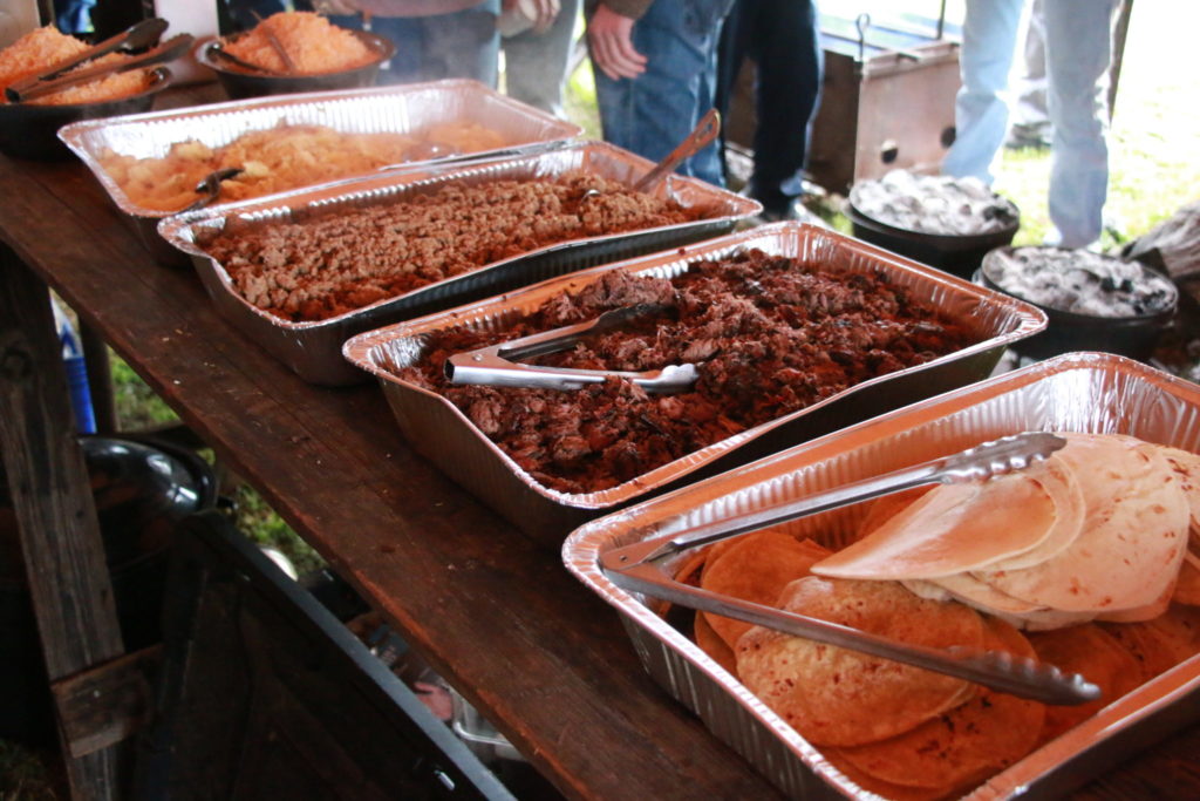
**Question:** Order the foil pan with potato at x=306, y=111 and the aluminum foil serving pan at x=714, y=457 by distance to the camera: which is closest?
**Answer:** The aluminum foil serving pan.

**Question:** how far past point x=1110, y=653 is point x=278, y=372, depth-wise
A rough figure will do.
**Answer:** 32 cm.

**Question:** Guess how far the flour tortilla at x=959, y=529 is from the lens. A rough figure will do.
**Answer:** 88 cm.

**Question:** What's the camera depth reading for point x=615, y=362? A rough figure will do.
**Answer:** 109 cm.

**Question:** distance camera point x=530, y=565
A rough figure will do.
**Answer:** 98 cm.

